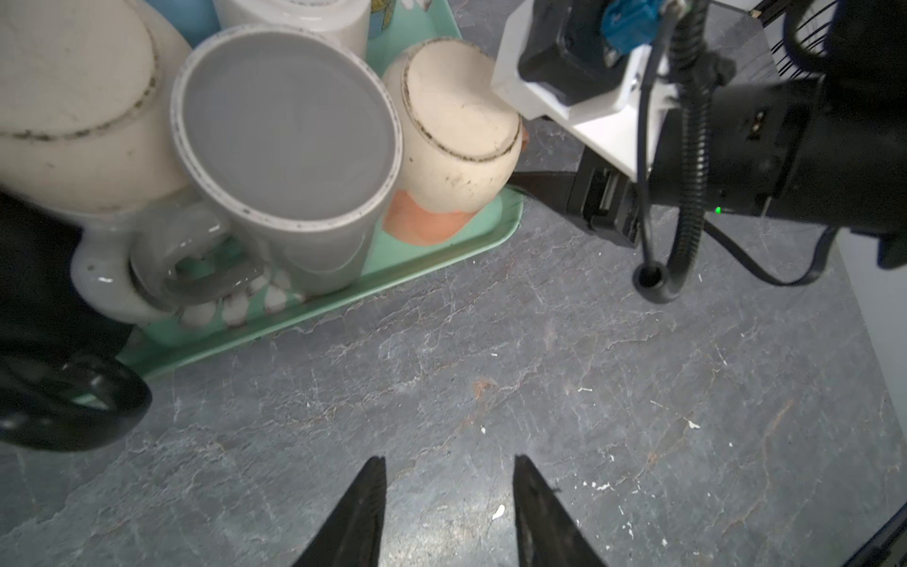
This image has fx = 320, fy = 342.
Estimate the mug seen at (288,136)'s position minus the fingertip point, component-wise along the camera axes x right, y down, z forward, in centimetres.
(-5.6, -10.1, 1.7)
